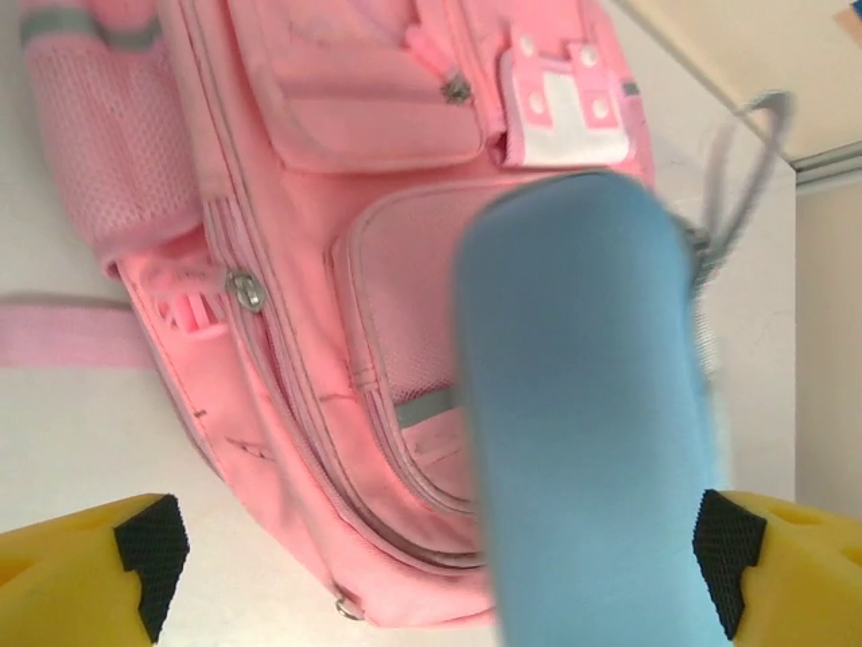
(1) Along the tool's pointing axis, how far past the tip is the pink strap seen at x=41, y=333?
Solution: about 5.0 in
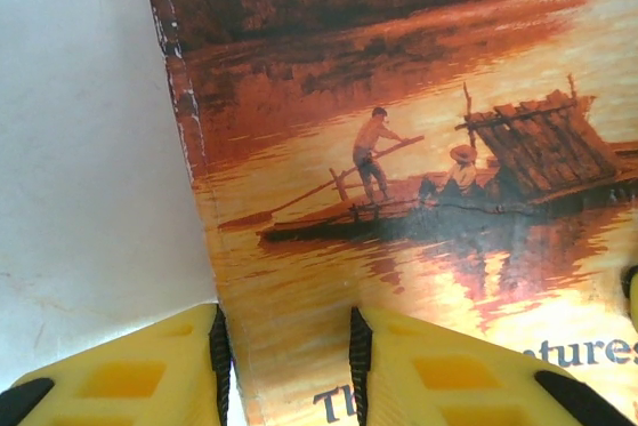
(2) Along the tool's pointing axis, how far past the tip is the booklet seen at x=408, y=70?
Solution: about 0.4 in
